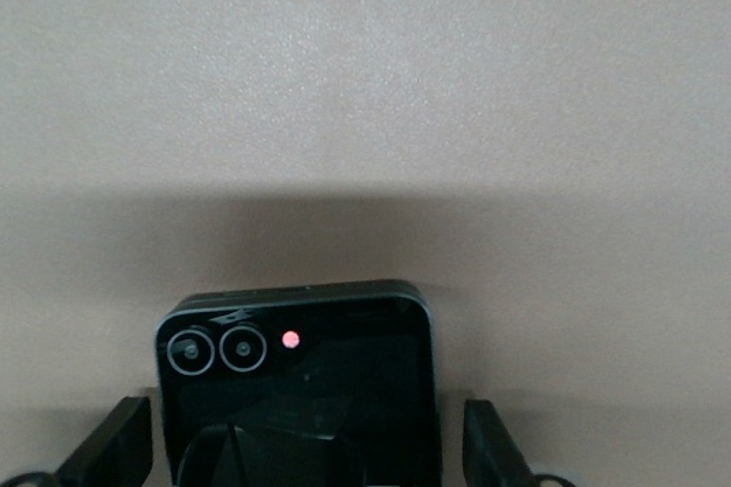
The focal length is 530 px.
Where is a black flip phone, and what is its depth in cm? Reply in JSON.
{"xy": [300, 416], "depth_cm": 13.1}
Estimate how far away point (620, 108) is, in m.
0.142
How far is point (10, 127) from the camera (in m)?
0.141
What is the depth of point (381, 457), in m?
0.132
